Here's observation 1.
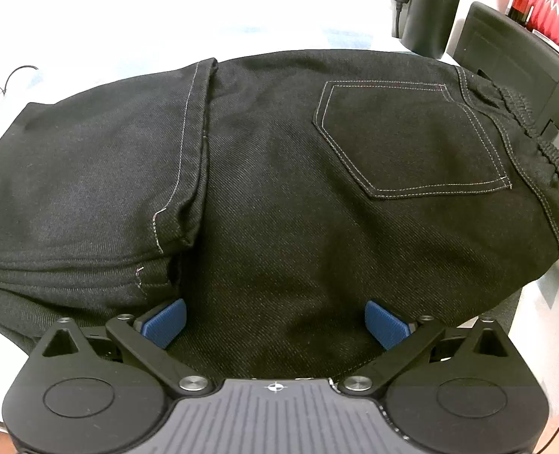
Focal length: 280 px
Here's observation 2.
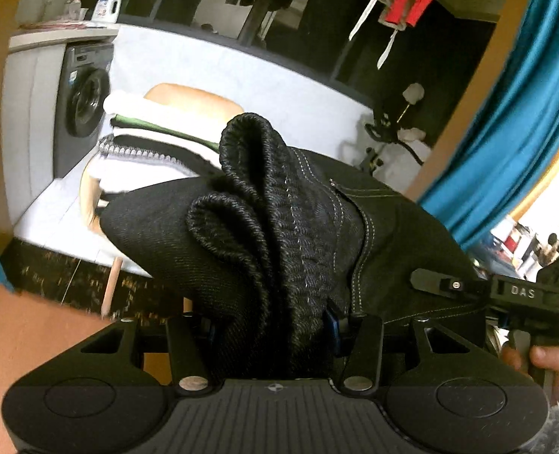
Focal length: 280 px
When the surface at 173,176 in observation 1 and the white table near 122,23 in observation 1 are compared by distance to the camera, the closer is the surface at 173,176 in observation 1.
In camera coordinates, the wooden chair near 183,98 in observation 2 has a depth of 83 cm.
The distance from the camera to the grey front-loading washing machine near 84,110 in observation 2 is 127 cm.
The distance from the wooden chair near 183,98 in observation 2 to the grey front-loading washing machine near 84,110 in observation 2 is 97 cm.
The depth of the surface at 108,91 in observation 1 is 24 cm.
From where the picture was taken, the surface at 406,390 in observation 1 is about 5 cm away.
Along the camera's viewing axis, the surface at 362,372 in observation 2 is 6 cm out.
